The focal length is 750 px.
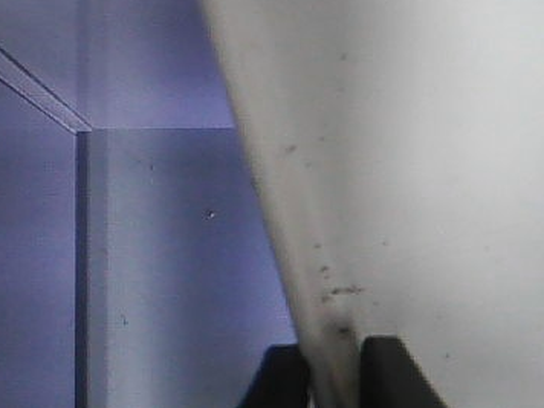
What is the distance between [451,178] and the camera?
145mm

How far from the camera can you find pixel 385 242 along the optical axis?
140 mm

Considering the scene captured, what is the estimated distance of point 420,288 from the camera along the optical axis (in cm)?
14.1

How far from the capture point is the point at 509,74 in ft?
0.486

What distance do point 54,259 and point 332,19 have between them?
830 mm

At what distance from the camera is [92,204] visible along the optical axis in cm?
101.6

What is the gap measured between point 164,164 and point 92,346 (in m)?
0.250

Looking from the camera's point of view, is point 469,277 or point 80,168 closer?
point 469,277

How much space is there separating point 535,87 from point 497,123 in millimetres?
11

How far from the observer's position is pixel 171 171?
1026 millimetres

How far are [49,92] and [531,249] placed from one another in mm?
683

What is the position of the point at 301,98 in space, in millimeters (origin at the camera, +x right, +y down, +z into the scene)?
(5, -19, 139)

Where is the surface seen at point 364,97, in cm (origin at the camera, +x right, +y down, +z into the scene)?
(1.7, -2.0, 14.2)

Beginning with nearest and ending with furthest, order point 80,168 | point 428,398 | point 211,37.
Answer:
point 428,398 < point 211,37 < point 80,168

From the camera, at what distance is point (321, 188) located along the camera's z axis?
0.453ft

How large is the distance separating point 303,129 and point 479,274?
44 millimetres

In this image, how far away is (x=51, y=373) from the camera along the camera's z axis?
0.865 m

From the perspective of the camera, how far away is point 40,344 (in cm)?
87.2

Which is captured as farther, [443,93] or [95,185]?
[95,185]

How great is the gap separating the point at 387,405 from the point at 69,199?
89.4 centimetres

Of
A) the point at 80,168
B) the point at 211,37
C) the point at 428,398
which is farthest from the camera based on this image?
the point at 80,168

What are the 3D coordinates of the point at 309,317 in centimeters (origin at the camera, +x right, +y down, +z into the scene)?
(0.7, 2.0, 13.3)

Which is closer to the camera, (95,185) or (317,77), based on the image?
(317,77)
